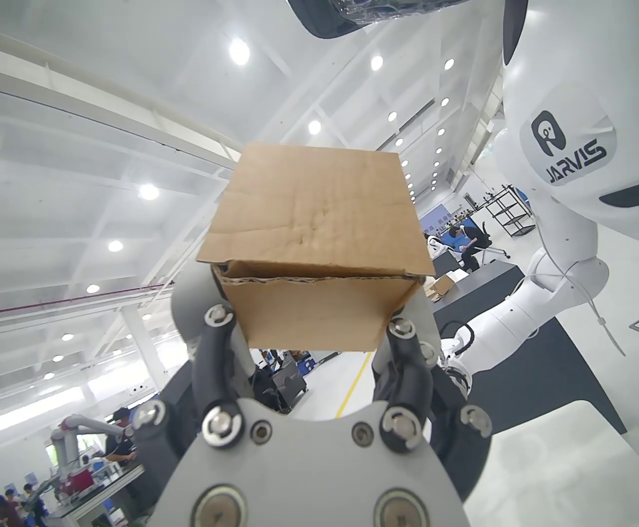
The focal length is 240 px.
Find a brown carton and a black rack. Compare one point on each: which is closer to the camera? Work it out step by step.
Brown carton: pixel (313, 244), depth: about 8.4 cm
Black rack: pixel (513, 209), depth: about 542.9 cm
Compare the depths: 8.4 < 542.9
Closer: brown carton
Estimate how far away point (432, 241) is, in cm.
522.7
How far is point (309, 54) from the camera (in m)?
4.805
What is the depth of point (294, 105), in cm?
568.1
